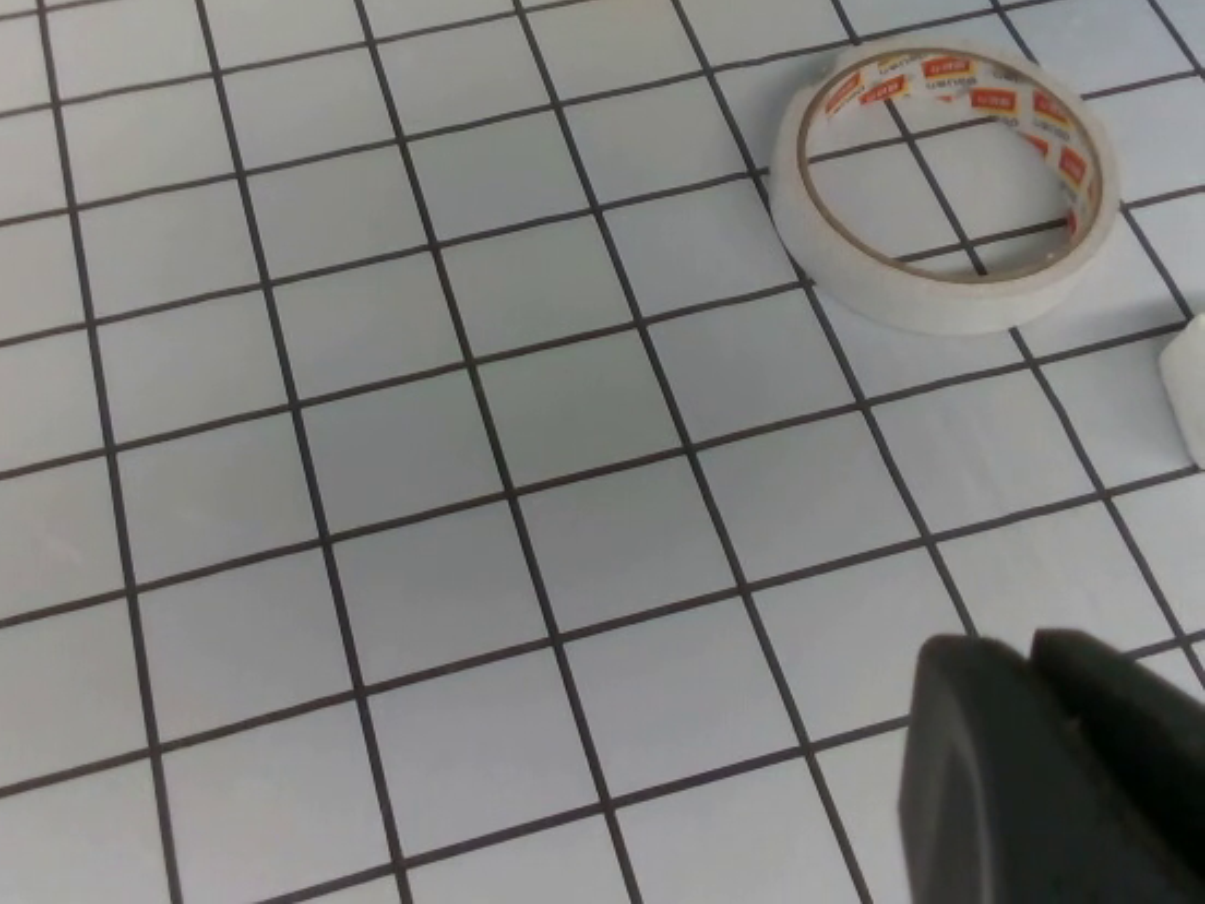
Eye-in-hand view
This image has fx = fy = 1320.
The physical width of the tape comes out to 96 millimeters.
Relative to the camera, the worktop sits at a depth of 373 millimeters.
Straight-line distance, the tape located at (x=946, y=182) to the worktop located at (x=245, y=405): 223 millimeters.
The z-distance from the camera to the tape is 412 millimeters.
